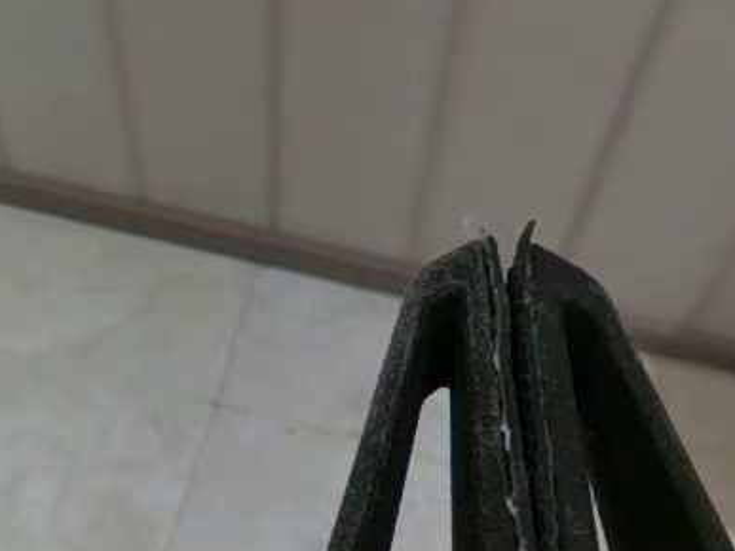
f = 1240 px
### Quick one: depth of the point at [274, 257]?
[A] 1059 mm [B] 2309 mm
[A]

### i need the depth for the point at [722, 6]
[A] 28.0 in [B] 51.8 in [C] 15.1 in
[A]

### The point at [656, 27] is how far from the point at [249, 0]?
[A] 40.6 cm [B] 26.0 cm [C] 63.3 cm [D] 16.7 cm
[B]

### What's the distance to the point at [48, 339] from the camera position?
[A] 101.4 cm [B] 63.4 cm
[A]

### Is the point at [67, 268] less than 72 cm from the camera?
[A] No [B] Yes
[A]

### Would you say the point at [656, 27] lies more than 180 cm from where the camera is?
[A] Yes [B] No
[B]

